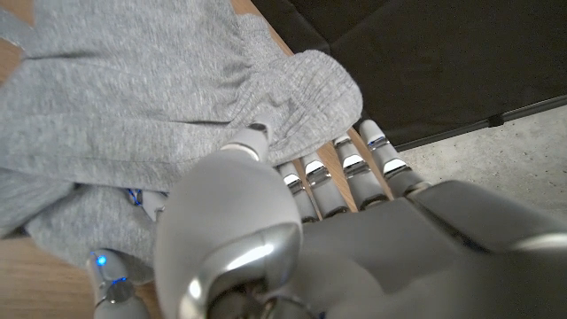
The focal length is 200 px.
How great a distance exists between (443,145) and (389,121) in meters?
0.255

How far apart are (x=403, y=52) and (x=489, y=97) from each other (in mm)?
213

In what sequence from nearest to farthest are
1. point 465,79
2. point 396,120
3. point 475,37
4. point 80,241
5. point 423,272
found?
point 423,272, point 80,241, point 475,37, point 465,79, point 396,120

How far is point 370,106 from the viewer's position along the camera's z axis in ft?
1.476

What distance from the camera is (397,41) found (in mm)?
330

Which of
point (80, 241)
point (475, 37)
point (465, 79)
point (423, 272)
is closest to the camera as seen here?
point (423, 272)

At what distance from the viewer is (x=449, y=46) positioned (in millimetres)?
325

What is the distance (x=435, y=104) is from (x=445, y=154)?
244 mm

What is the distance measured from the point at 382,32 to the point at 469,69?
178 millimetres

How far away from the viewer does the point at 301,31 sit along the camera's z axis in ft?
1.120

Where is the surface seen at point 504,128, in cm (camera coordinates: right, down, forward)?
(57.1, -9.8, 50.9)

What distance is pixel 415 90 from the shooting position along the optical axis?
399 millimetres

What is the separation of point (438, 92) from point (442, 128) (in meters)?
0.117

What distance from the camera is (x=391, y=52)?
34.7 centimetres

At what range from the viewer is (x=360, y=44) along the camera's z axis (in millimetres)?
345

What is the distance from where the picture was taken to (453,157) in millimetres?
570

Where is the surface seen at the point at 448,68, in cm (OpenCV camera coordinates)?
(29.7, -16.7, 35.4)

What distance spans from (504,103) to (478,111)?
3.8 cm

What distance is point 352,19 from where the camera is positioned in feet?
1.034

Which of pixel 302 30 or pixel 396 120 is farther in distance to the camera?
pixel 396 120

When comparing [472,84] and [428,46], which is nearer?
[428,46]

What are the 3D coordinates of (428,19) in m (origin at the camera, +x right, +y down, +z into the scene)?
(0.220, -0.209, 0.299)

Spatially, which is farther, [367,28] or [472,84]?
[472,84]
